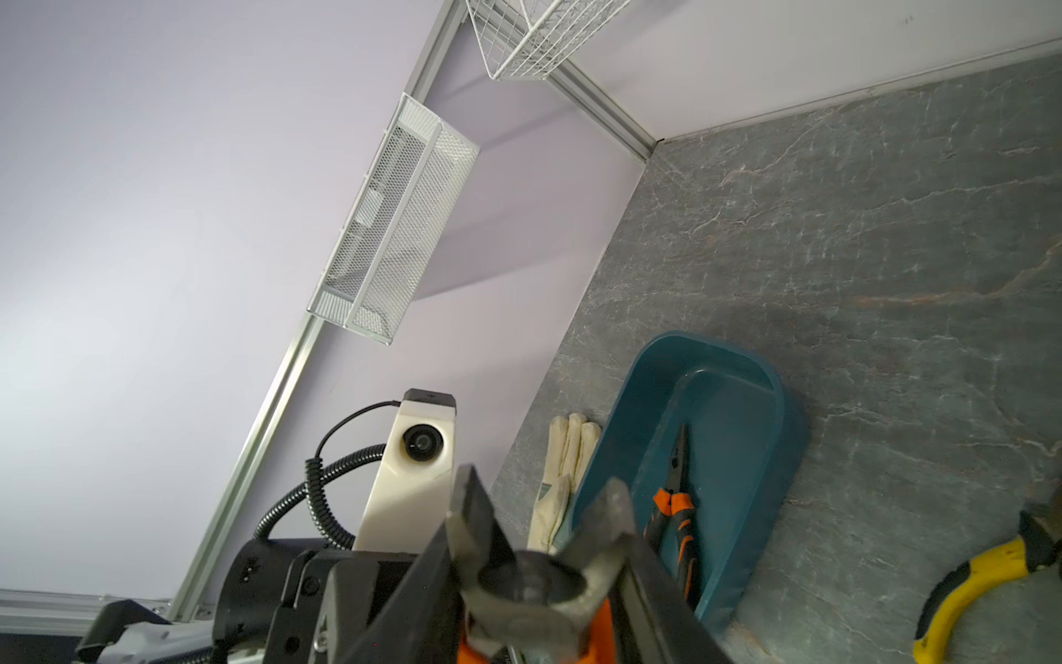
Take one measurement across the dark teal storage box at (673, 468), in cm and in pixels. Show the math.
True size ≈ 16.4 cm
Opposite edges: (602, 438), (777, 512)
Size in pixels = √((777 − 602)² + (512 − 438)²) = 190 px
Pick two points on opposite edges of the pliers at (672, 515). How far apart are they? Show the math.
True size ≈ 4.1 cm
Opposite edges: (650, 518), (693, 514)
Size in pixels = √((693 − 650)² + (518 − 514)²) = 43 px
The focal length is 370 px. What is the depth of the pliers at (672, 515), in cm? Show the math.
Depth = focal length × true size / size in pixels = 370 × 4.1 / 43 = 35.3 cm
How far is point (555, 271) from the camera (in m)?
0.691
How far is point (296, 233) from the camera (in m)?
0.555
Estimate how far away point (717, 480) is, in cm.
34.6
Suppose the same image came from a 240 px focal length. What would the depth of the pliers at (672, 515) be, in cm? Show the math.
Depth = focal length × true size / size in pixels = 240 × 4.1 / 43 = 22.9 cm
